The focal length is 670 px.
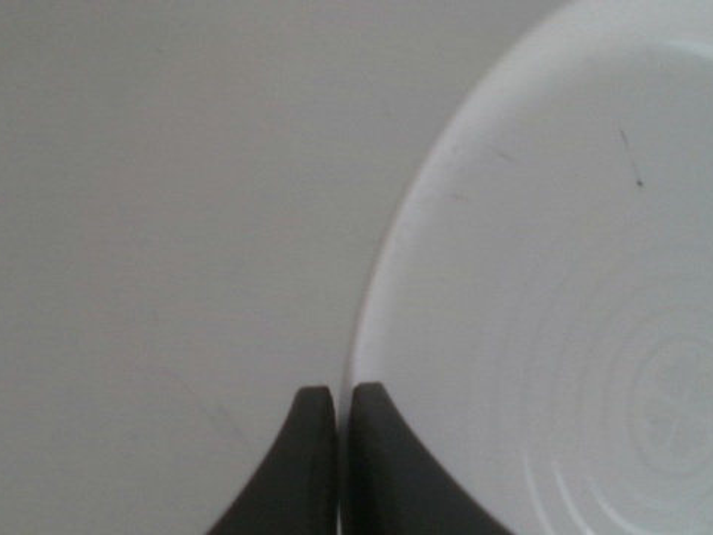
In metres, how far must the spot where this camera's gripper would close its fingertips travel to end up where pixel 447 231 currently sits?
0.049

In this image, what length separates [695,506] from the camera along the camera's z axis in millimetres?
159

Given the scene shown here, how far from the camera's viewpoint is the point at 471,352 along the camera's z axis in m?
0.143

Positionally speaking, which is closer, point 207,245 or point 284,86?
point 207,245

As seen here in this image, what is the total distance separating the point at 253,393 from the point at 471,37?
22.0 cm

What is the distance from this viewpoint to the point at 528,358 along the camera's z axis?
0.146m

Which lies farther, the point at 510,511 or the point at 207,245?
the point at 207,245

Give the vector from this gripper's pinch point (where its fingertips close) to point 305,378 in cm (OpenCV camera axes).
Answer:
(-2.1, 1.8, 17.7)

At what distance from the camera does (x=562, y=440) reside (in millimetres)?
149

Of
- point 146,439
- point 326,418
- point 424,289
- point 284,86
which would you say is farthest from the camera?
point 284,86

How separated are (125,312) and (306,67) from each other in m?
0.146

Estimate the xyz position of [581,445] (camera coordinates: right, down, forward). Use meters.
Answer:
(0.049, 0.039, 0.151)

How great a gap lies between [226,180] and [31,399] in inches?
4.81

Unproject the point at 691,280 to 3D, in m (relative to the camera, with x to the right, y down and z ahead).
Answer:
(0.075, 0.003, 0.155)

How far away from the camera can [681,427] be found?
0.157m

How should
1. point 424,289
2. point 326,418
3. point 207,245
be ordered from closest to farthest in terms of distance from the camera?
point 326,418, point 424,289, point 207,245

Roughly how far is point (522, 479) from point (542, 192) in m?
0.061

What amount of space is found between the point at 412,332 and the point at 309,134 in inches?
7.88

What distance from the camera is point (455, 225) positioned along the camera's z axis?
14.1 cm

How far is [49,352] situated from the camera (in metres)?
0.266

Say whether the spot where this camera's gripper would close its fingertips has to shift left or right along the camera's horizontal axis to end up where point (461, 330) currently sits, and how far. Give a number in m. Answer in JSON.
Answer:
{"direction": "right", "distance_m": 0.024}

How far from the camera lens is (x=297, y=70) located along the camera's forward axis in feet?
1.068

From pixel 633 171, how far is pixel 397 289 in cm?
5.8

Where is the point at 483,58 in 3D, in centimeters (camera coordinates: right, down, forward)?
(6.7, -11.1, 36.2)

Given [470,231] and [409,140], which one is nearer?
[470,231]

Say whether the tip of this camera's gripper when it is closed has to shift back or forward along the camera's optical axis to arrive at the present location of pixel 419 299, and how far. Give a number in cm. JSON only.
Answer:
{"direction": "forward", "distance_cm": 2.0}

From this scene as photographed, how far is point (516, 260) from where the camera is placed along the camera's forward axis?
0.144m
